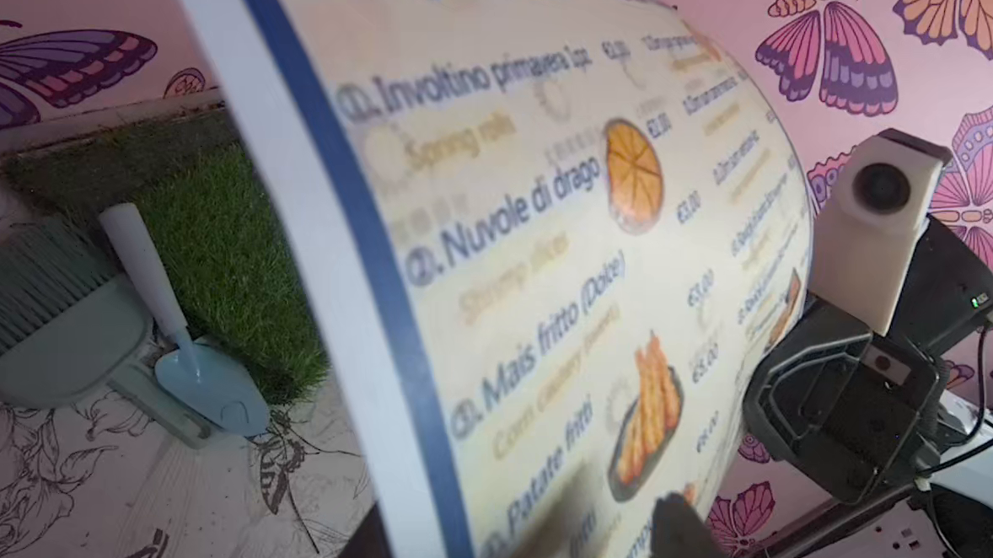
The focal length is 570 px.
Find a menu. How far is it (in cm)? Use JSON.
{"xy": [531, 173], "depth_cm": 8.0}
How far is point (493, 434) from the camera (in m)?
0.07
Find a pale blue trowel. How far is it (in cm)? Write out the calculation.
Location: (205, 379)
Edge pixels: (107, 236), (241, 434)
Span in the image = sqrt((241 - 107)^2 + (434 - 236)^2) = 239 px
Physical span: about 17.7 cm
Depth = focal length * physical span / span in the image = 570 * 17.7 / 239 = 42.2 cm
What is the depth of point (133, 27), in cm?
52.3
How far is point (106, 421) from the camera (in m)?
0.38
